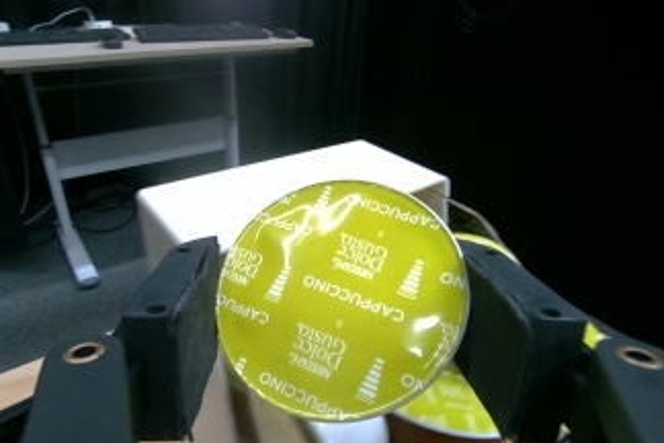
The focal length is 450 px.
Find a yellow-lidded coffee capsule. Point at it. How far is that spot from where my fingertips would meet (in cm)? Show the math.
Where the fingertips would meet: at (324, 276), depth: about 11.4 cm
Yellow-lidded coffee capsule: at (343, 290), depth: about 9.0 cm
Forward = object depth - fingertip depth = 9.0 - 11.4 = -2.4 cm
Right of the fingertips: about 0.2 cm
Down from the fingertips: about 0.1 cm
Straight-line distance = sqrt(forward^2 + right^2 + down^2) = sqrt((-2.4)^2 + 0.2^2 + 0.1^2) = 2.4 cm
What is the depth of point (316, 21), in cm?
204.6
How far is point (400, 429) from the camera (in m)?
0.148
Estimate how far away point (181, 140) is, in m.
1.883
